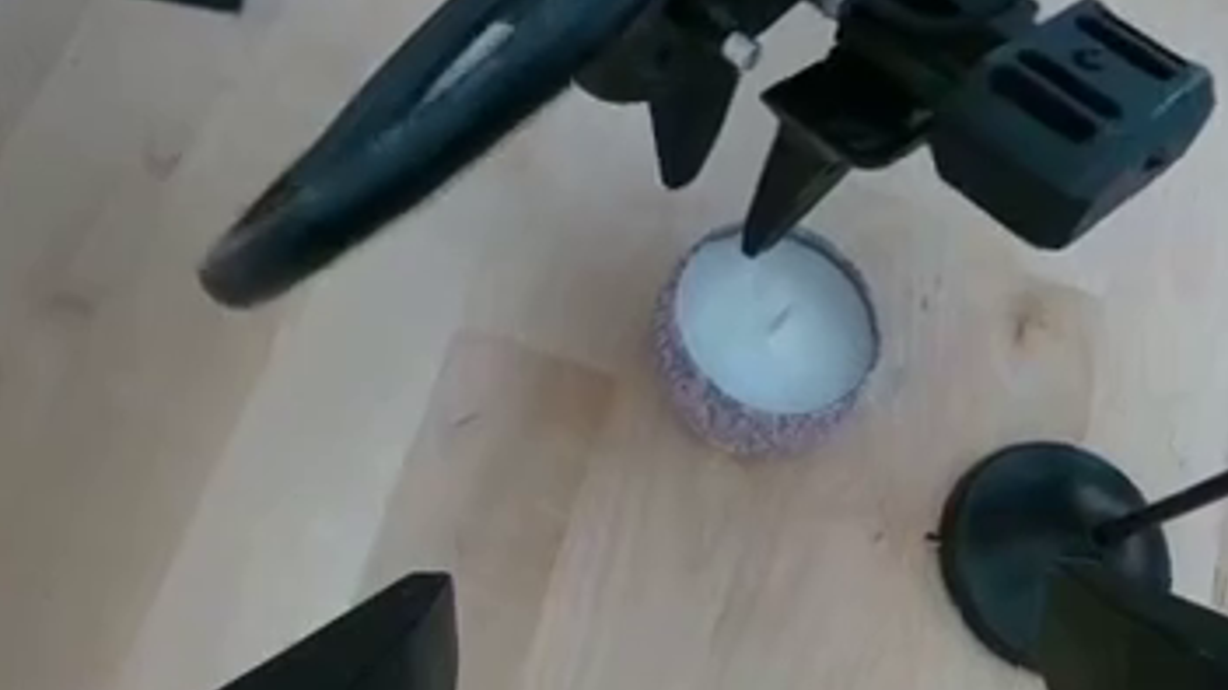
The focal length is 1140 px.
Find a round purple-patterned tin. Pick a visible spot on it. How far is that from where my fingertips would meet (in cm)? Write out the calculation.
Where the fingertips would meet: pixel (741, 605), depth ≈ 11.0 cm
Round purple-patterned tin: pixel (771, 337), depth ≈ 30.4 cm
Ahead = object depth - fingertip depth = 30.4 - 11.0 = 19.4 cm
Right of the fingertips ≈ 2.6 cm
Down from the fingertips ≈ -3.8 cm
Straight-line distance = √(ahead² + right² + down²) = √(19.4² + 2.6² + (-3.8)²) = 19.9 cm
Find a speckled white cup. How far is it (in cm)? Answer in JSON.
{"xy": [760, 432], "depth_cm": 30.7}
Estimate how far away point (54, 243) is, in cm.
31.5
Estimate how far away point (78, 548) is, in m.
0.29
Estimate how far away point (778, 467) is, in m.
0.33
